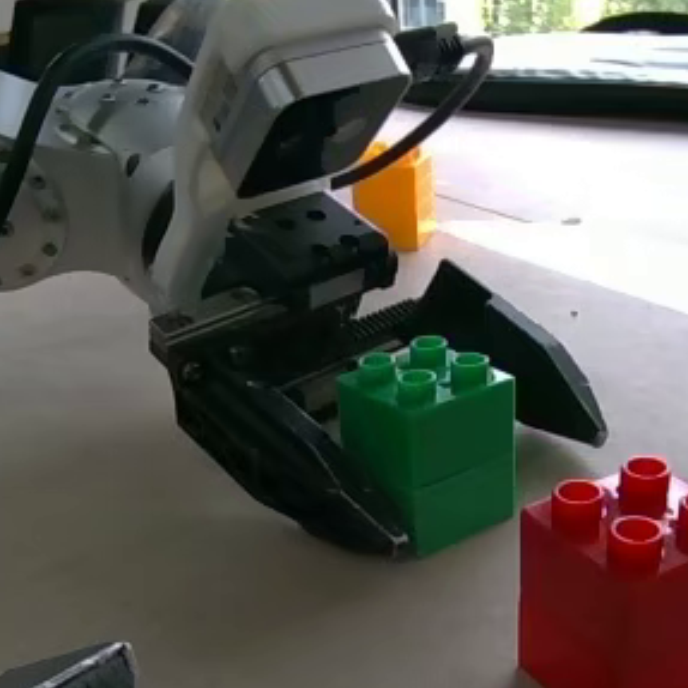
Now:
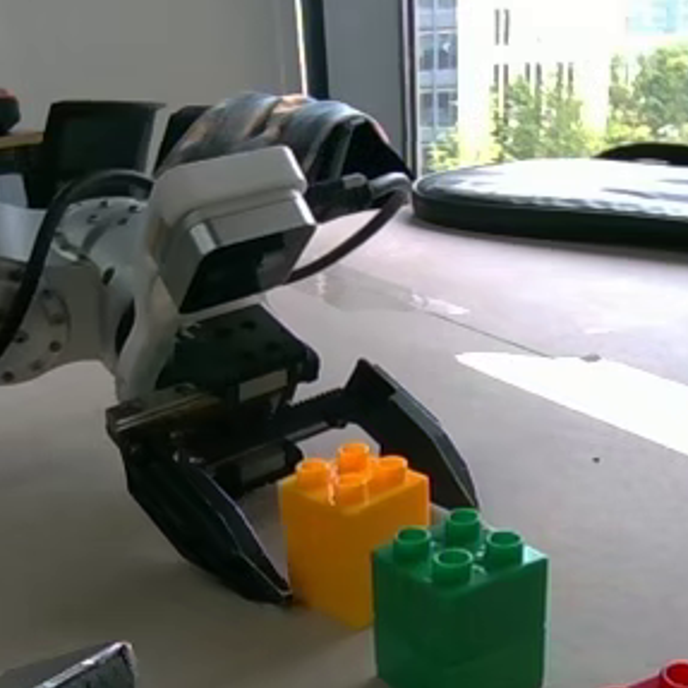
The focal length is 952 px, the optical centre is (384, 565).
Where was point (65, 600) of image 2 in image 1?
[38, 457]
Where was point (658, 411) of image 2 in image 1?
[638, 267]
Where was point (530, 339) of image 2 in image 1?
[511, 206]
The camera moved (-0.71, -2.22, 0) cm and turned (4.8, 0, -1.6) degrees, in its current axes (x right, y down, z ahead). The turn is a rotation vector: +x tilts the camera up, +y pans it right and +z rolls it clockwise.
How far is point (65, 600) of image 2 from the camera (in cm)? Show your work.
In image 1: (38, 457)
Lens distortion: small
With the camera's turn undone = (38, 457) rotated by (-4.8, 0, 1.6) degrees = (42, 528)
Parallax in y = 528 - 600 = -72 px
Pixels from centre = 528 - 565 = -37 px
Depth = (focal length · move down - pixels from centre · move ahead) / parallax = (952 · (-2.22) - (-37) · 0) / (-72) = (-2113.44 - 0) / (-72) = -2113.44 / (-72) = 29.4 cm
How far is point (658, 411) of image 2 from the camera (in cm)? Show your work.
In image 1: (638, 267)
Lens distortion: small
With the camera's turn undone = (638, 267) rotated by (-4.8, 0, 1.6) degrees = (639, 359)
Parallax in y = 359 - 411 = -52 px
Pixels from centre = 359 - 565 = -206 px
Depth = (focal length · move down - pixels from centre · move ahead) / parallax = (952 · (-2.22) - (-206) · 0) / (-52) = (-2113.44 - 0) / (-52) = -2113.44 / (-52) = 40.6 cm
